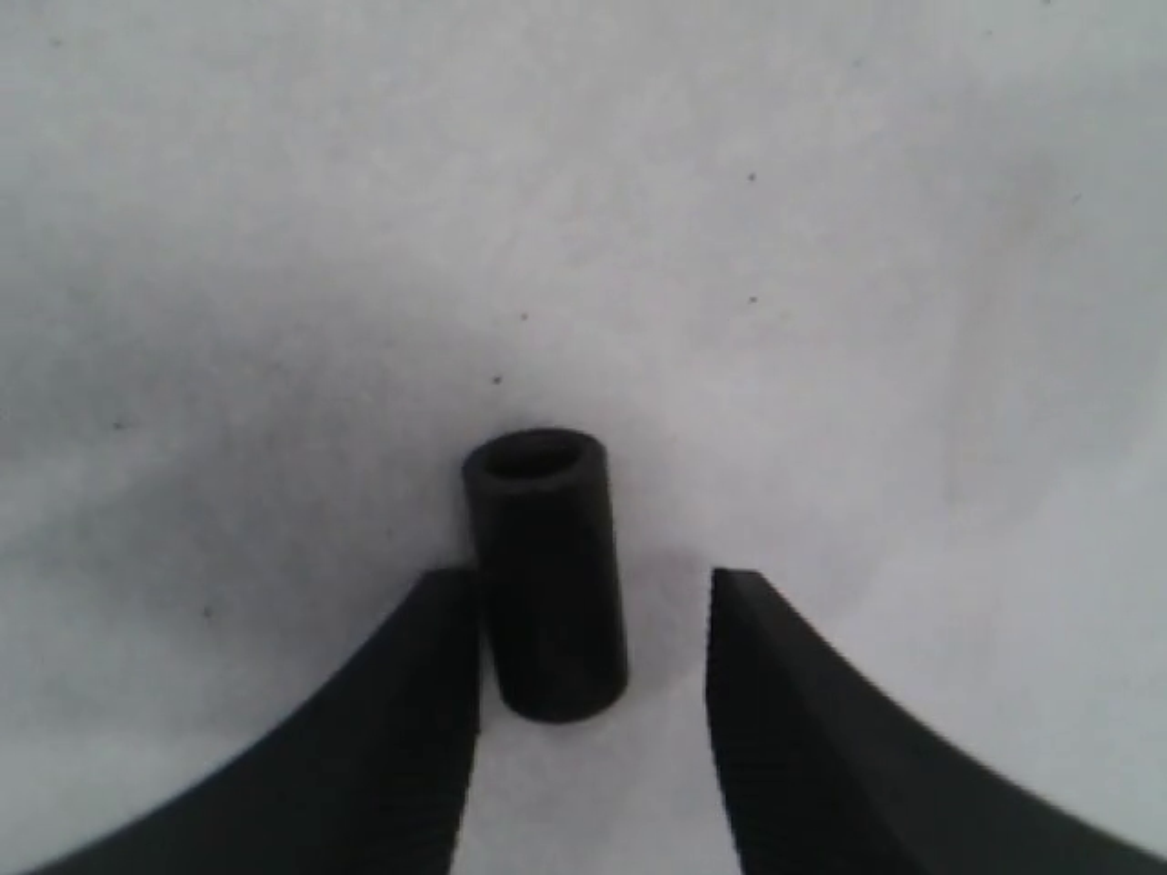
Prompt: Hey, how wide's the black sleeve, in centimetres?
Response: 1.7 cm

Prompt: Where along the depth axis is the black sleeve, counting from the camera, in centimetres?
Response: 10.8 cm

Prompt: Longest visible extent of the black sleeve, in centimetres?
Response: 3.8 cm

